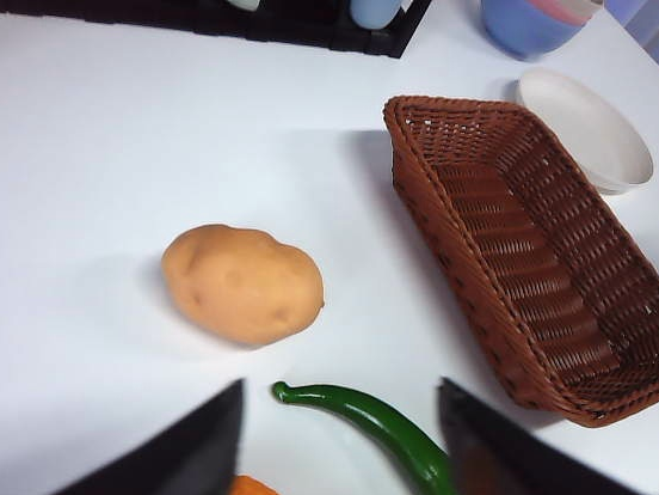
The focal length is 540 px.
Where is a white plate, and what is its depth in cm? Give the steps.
Location: (583, 126)
Opposite edges: (529, 70), (641, 183)
Span in pixels = √((641 − 529)² + (183 − 70)²) = 159 px
Real span ≈ 20.0 cm
Depth = focal length × real span / span in pixels = 540 × 20.0 / 159 = 67.9 cm
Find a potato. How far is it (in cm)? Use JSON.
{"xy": [244, 285], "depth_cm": 28.5}
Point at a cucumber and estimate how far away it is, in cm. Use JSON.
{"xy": [393, 438], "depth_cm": 31.5}
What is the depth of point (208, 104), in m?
0.45
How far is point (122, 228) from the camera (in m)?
0.35
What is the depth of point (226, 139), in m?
0.44
